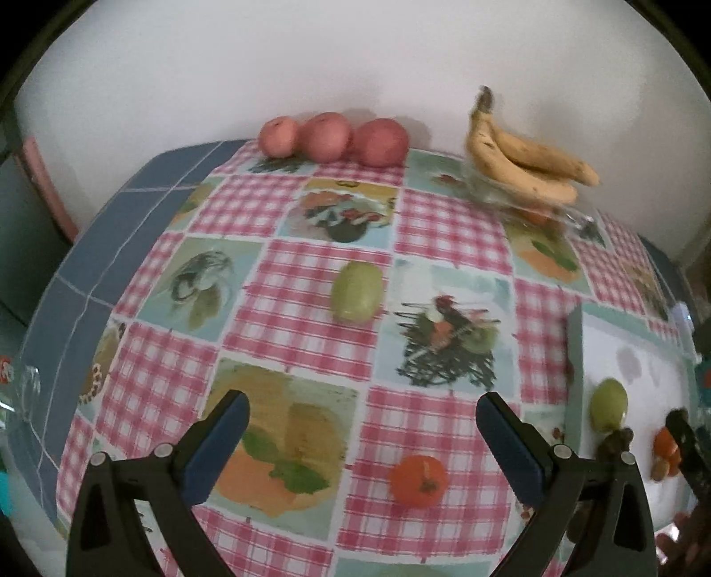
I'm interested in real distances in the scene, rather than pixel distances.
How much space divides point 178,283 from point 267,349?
13.5cm

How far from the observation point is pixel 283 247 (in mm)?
263

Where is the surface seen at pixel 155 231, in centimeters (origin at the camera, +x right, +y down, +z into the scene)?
(-28.4, -11.2, 28.7)

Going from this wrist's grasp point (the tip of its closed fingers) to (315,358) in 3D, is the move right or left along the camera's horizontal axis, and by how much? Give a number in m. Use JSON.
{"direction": "left", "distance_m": 0.034}

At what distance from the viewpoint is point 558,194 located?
0.246 m

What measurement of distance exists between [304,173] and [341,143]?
6.7cm

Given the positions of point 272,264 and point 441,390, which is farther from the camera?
point 272,264

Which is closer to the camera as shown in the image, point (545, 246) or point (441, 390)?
point (441, 390)

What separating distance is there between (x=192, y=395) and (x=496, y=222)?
1.217 ft

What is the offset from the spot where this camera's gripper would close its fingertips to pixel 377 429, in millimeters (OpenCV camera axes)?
(12, 49, 50)

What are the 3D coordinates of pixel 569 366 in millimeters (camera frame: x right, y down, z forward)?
(194, 50, 195)

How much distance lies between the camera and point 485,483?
0.514 feet

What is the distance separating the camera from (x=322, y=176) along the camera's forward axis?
33.3 centimetres

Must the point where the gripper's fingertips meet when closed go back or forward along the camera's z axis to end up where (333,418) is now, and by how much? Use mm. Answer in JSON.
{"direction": "forward", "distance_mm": 54}

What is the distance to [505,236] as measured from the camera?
10.97 inches

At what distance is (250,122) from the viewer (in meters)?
0.395

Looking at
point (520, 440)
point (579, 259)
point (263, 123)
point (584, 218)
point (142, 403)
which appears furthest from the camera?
point (263, 123)

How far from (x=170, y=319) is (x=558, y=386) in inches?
14.55

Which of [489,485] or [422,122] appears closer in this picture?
[489,485]

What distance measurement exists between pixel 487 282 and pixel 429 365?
4.15 inches

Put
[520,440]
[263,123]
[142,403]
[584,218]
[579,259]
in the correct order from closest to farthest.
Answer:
1. [520,440]
2. [142,403]
3. [584,218]
4. [579,259]
5. [263,123]

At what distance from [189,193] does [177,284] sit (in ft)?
0.616

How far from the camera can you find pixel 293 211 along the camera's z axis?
0.289m

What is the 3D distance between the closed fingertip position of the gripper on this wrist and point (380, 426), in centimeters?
7.1

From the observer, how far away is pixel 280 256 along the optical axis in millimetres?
258

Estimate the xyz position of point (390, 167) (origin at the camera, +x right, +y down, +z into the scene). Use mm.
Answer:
(44, -209, 355)

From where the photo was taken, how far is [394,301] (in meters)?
0.235
